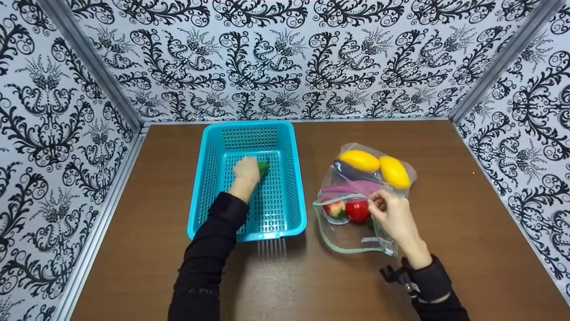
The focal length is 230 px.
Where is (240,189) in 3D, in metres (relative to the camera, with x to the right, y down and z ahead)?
(-0.090, 0.065, 0.486)

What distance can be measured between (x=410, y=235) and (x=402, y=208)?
46 millimetres

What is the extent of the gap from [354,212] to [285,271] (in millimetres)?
228

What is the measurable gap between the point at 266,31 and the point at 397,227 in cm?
54.8

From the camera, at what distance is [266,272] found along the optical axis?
55.1cm

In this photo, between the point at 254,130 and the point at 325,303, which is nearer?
the point at 325,303

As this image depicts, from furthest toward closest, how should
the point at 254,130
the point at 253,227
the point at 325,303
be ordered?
the point at 254,130 → the point at 253,227 → the point at 325,303

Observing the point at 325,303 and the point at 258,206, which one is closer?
the point at 325,303

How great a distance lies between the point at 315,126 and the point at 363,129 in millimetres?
182

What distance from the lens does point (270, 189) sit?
680 mm

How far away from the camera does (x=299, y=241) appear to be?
0.60 m

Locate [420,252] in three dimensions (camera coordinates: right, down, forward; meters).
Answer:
(0.238, 0.163, 0.405)

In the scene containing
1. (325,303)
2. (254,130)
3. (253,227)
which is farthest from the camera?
(254,130)

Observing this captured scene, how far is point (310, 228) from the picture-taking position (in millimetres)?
614

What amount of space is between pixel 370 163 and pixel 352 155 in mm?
58

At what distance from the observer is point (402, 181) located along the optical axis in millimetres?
659

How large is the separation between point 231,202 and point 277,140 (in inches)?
12.97

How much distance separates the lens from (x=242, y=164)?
1.789 ft

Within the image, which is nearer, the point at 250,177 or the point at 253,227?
the point at 250,177

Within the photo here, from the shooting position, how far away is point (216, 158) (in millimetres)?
706

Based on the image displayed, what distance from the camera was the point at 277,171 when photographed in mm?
717

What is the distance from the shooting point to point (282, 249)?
586 millimetres

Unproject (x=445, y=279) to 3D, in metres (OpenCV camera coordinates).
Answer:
(0.277, 0.206, 0.397)
